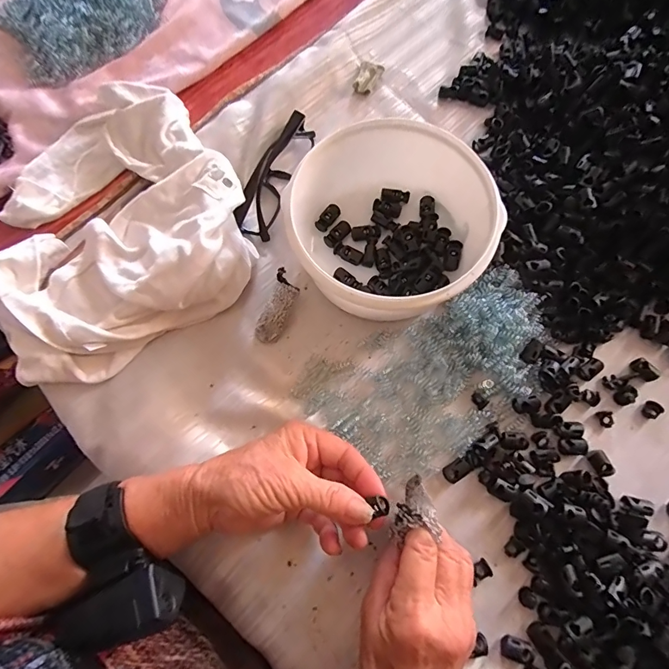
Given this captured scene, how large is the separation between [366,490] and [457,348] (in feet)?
0.460

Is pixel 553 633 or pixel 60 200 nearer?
pixel 553 633

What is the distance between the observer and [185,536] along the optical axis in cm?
26.5

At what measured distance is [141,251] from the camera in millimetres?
350

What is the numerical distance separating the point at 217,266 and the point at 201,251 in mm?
17

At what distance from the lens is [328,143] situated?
1.055 ft

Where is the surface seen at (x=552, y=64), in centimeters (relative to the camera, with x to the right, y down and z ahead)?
(21.5, -26.6, 39.4)

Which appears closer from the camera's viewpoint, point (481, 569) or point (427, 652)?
point (427, 652)

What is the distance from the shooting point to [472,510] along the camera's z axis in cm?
31.4

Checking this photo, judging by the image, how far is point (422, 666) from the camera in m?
0.226

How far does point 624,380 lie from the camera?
33.5cm

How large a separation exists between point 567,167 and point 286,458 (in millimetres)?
349

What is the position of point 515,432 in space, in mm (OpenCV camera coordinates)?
(148, 80, 327)

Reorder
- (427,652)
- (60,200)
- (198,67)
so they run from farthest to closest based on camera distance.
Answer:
(198,67), (60,200), (427,652)

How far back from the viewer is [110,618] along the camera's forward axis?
0.236 metres

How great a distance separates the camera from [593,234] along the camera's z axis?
13.69 inches

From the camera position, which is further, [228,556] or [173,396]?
[173,396]

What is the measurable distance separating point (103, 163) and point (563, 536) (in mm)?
535

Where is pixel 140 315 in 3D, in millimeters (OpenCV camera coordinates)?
(-163, -16, 337)

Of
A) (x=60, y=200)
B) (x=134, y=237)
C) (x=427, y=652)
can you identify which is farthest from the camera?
(x=60, y=200)

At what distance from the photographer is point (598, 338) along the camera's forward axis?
1.118ft

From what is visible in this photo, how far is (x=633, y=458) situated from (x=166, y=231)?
1.428 feet

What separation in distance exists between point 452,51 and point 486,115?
3.50 inches
